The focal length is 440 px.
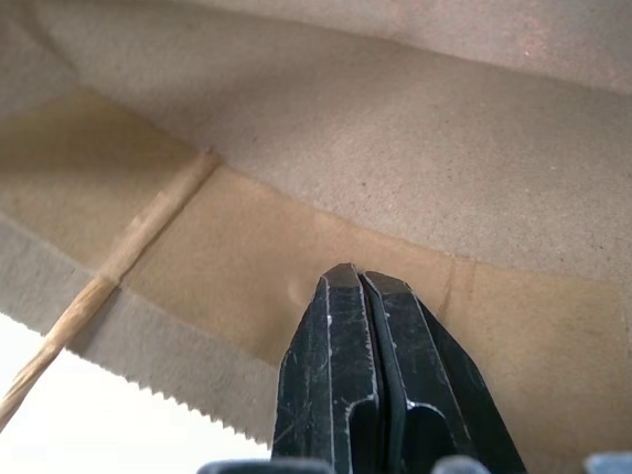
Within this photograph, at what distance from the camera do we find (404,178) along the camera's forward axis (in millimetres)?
132

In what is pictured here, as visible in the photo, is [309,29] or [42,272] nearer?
[42,272]

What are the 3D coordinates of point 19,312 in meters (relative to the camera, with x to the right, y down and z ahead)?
(-0.066, 0.017, 0.098)

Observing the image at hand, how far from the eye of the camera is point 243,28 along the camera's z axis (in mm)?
172

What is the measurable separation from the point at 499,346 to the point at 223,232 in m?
0.074

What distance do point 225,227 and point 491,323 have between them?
0.235ft

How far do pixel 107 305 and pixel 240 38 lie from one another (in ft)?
0.381

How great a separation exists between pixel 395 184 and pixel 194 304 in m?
0.067

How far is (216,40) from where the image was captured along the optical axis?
0.165 m

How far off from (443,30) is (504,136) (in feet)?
0.189

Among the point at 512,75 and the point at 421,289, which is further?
the point at 512,75

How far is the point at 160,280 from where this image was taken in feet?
0.343

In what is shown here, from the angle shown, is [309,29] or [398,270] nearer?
[398,270]

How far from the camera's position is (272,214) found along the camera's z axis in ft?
0.407

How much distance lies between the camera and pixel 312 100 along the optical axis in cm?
15.1

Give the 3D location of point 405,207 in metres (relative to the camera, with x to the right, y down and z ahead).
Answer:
(0.026, -0.009, 0.126)

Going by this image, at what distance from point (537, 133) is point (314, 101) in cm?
7.5

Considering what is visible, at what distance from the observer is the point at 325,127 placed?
143 mm

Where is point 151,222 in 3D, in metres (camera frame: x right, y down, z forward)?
(-0.042, -0.004, 0.113)

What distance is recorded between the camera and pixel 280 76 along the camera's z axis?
0.514 ft

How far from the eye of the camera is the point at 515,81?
6.28 inches

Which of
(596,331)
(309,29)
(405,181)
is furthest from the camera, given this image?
(309,29)

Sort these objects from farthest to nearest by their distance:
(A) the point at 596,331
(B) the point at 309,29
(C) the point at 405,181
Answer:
(B) the point at 309,29 → (C) the point at 405,181 → (A) the point at 596,331
